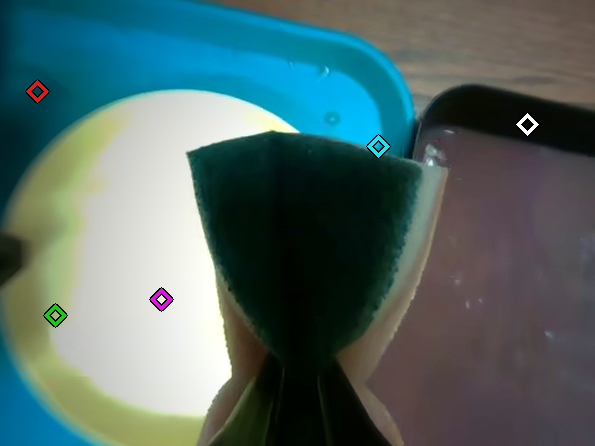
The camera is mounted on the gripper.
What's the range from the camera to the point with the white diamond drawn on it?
~0.204 m

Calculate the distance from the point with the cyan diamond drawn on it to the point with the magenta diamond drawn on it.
~0.142 m

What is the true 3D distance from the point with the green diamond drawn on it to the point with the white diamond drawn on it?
~0.268 m

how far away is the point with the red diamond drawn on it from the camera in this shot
~0.222 m

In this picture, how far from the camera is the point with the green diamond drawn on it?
~0.215 m

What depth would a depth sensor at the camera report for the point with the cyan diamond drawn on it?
~0.216 m

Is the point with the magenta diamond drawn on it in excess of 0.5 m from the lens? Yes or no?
no

